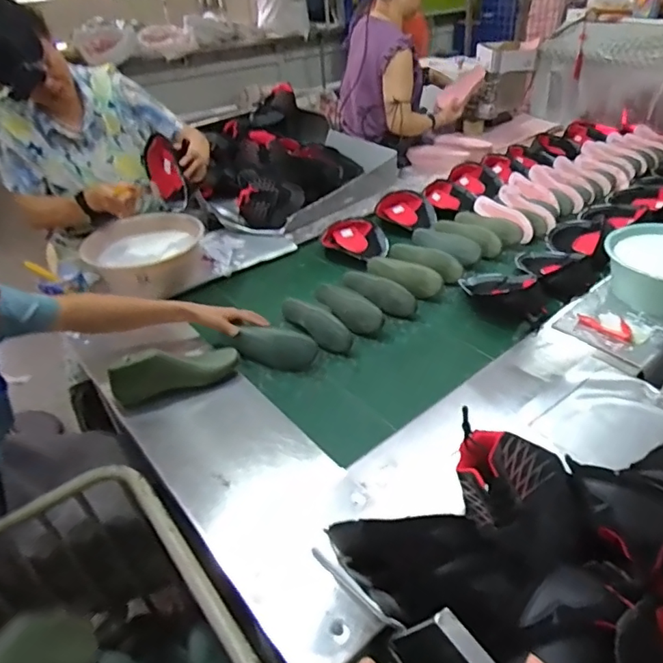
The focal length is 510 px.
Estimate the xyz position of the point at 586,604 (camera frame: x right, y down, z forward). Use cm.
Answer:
(25.0, 26.5, 48.1)

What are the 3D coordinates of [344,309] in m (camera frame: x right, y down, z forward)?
(0.041, -0.060, 1.304)

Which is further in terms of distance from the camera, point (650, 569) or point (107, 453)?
point (107, 453)

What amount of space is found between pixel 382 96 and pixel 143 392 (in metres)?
1.419

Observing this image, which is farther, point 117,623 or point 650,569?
point 117,623

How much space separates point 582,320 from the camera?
119.6 centimetres

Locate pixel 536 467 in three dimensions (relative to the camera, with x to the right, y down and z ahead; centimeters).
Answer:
(28.7, 18.7, 68.7)

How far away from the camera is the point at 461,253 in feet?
4.942

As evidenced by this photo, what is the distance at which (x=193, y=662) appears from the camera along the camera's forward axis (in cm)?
113.1

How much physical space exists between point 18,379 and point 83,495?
1.757 metres

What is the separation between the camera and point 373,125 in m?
2.016

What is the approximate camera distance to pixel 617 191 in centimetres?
173.0

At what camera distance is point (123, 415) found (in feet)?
3.721

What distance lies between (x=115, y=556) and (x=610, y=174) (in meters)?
1.987

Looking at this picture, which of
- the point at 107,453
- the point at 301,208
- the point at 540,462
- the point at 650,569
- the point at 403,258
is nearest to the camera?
the point at 650,569

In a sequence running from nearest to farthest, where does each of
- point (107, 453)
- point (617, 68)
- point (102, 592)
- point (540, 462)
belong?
point (540, 462) < point (102, 592) < point (107, 453) < point (617, 68)

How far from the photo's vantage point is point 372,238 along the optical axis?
5.424ft

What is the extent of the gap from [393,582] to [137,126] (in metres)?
1.419

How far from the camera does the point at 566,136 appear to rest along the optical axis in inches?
86.33

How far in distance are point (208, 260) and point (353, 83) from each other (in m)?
0.954

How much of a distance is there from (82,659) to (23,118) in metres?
1.210

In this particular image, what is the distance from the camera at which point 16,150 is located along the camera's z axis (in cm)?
142.5
